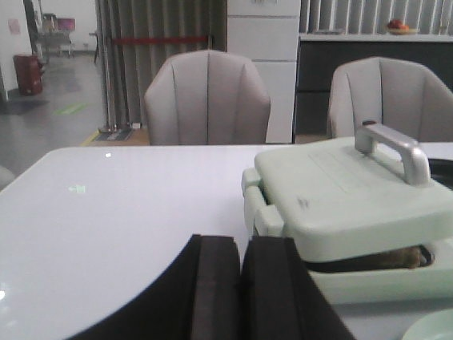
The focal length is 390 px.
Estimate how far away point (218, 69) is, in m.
1.592
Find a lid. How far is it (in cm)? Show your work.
Pixel: (346, 200)
Opposite edges: (255, 218), (429, 176)
Apparent size = √((429 - 255)² + (218 - 176)²) = 179 px
Actual size ≈ 17.9 cm
Distance = focal length × actual size / apparent size = 390 × 17.9 / 179 = 39.0 cm
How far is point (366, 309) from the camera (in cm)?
40.1
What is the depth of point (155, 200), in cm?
63.8
